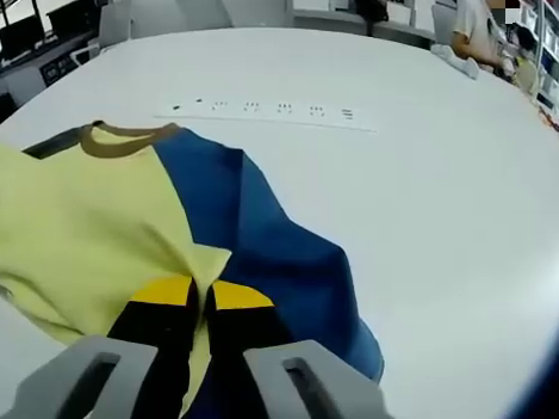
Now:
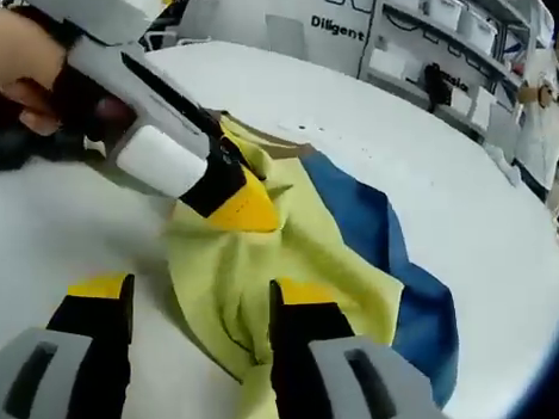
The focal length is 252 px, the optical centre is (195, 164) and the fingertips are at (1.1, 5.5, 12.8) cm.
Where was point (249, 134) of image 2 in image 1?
[114, 137]
